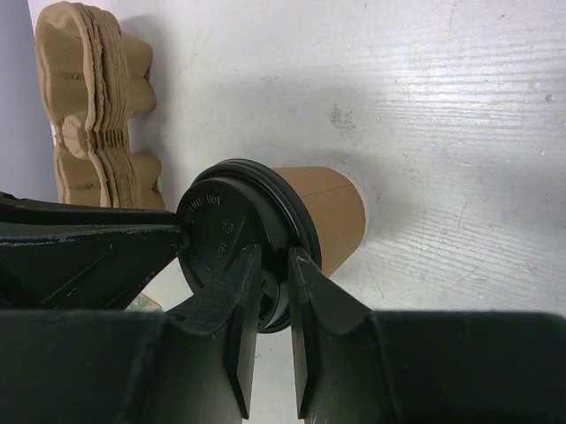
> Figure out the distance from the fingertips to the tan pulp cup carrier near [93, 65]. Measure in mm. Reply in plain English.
About 226 mm straight-line.
